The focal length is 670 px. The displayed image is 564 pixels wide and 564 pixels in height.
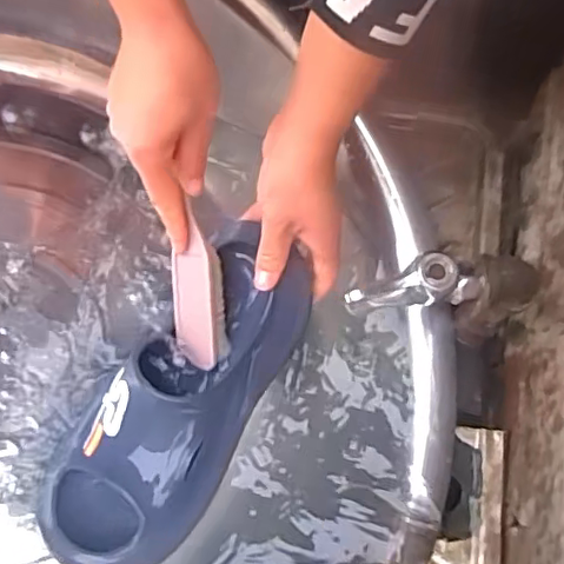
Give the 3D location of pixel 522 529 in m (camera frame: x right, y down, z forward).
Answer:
(0.167, 0.172, 0.482)

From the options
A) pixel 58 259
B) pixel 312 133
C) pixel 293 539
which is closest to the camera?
pixel 312 133

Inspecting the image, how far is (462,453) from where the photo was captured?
509 millimetres

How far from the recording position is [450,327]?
53.5 cm

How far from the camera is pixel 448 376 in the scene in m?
0.53

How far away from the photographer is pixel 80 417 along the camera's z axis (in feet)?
1.68

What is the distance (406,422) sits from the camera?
51.5 centimetres

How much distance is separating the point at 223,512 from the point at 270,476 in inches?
1.70

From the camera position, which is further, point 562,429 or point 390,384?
point 390,384

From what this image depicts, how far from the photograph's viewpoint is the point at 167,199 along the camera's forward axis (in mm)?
452

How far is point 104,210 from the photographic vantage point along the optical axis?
0.56 metres

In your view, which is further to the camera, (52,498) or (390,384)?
(390,384)

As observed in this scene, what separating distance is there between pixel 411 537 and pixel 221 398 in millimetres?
165

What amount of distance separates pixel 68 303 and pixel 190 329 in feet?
0.35

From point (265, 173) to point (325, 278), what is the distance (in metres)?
0.10

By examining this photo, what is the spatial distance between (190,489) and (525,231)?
344mm

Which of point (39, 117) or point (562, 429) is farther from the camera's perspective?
point (39, 117)

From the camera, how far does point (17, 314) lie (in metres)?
0.52

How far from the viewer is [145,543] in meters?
0.44

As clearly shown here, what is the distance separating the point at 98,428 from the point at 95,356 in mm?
76

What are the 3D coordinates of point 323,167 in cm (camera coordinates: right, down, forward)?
(2.8, -7.8, 45.6)

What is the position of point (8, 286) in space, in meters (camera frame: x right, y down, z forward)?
(-0.213, 0.004, 0.516)

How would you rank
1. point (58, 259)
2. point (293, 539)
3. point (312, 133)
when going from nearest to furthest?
point (312, 133) < point (293, 539) < point (58, 259)
